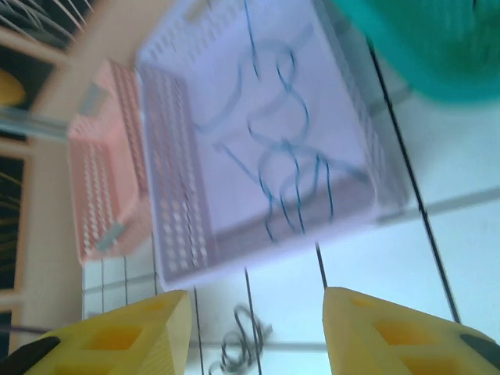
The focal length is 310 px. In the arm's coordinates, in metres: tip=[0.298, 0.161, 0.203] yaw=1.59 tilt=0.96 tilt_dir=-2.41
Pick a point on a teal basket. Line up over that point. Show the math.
Teal basket: at (441, 43)
Where the gripper would land: (432, 271)
Offset right in the image ~ 0.030 m
Offset up in the image ~ 0.175 m
Image right, in the arm's axes = (cos(yaw), sin(yaw)) = (cos(1.59), sin(1.59)) = (-0.019, 1.000)
Image up, in the arm's axes = (-sin(yaw), cos(yaw)) = (-1.000, -0.019)
Move = offset right * image right + offset up * image up = 0.030 * (-0.019, 1.000) + 0.175 * (-1.000, -0.019) = (-0.176, 0.027) m
Target = tip + move = (0.298, 0.161) + (-0.176, 0.027) = (0.122, 0.188) m
Length of the move = sqrt((-0.176)**2 + 0.027**2) = 0.178 m
Lined up to begin with (within 0.02 m)? 0.178 >= 0.02, so no
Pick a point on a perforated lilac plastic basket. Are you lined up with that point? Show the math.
Perforated lilac plastic basket: at (226, 212)
Where the gripper would land: (432, 271)
Offset right in the image ~ -0.223 m
Offset up in the image ~ 0.068 m
Image right, in the arm's axes = (cos(yaw), sin(yaw)) = (cos(1.59), sin(1.59)) = (-0.019, 1.000)
Image up, in the arm's axes = (-sin(yaw), cos(yaw)) = (-1.000, -0.019)
Move = offset right * image right + offset up * image up = -0.223 * (-0.019, 1.000) + 0.068 * (-1.000, -0.019) = (-0.064, -0.224) m
Target = tip + move = (0.298, 0.161) + (-0.064, -0.224) = (0.234, -0.063) m
Length of the move = sqrt((-0.064)**2 + (-0.224)**2) = 0.233 m
Lined up (within 0.02 m)? 0.233 >= 0.02, so no
